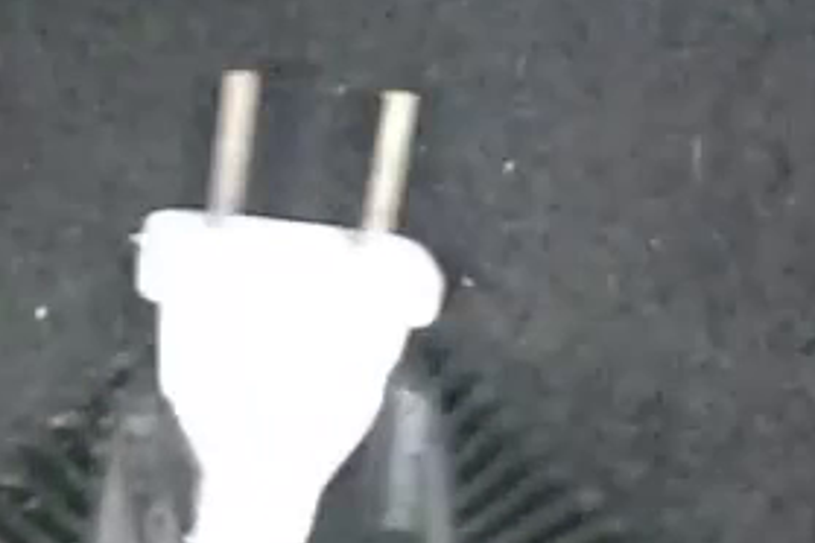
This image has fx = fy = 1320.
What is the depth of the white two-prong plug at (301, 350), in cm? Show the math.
Physical span ≈ 2.2 cm
Endpoints: (158, 369), (407, 337)
Span in the image = √((407 - 158)² + (369 - 337)²) = 251 px
Depth = focal length · physical span / span in the image = 1320 · 2.2 / 251 = 11.6 cm
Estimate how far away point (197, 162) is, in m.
0.116
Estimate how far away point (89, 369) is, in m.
0.124
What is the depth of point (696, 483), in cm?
13.2
